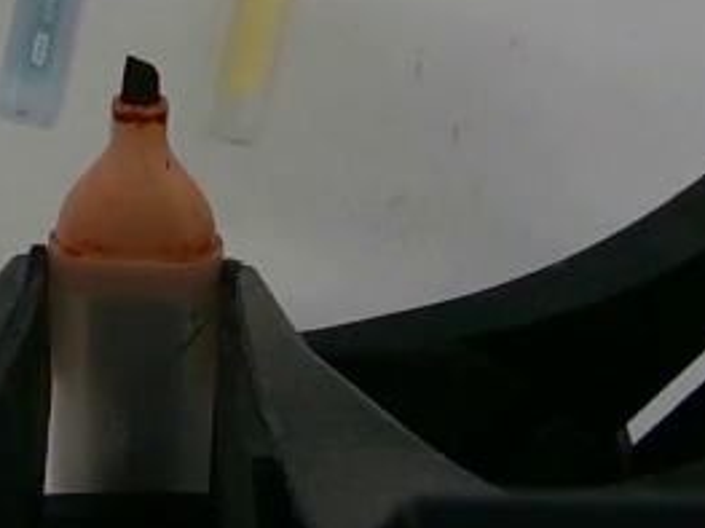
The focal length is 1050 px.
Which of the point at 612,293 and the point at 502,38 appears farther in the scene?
the point at 502,38

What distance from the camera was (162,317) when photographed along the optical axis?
136 millimetres

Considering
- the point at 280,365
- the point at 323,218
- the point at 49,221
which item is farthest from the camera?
the point at 323,218

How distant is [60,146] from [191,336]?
0.943ft

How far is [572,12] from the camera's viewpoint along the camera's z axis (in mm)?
559

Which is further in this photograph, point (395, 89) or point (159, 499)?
point (395, 89)

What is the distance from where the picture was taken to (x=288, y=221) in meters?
0.463

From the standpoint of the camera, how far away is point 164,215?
0.134 metres

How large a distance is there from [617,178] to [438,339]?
425 mm

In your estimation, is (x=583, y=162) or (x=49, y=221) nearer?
(x=49, y=221)

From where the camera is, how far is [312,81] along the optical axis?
0.470 meters

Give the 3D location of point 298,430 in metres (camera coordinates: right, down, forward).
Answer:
(-0.005, 0.014, 0.090)

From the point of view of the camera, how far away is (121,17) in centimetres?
41.8

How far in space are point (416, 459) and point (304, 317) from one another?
38.4cm

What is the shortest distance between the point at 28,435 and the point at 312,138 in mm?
369

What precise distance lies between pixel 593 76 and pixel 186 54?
0.773ft

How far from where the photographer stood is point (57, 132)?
0.403 metres

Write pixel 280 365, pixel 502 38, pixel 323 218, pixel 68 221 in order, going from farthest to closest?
pixel 502 38
pixel 323 218
pixel 68 221
pixel 280 365

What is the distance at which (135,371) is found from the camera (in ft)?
0.452

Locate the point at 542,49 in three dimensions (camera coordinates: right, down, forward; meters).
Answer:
(0.095, -0.110, 0.547)

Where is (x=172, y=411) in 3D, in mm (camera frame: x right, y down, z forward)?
(-24, 20, 141)

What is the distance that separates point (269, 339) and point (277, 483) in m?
0.038

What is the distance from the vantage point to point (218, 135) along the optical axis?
44.4 cm
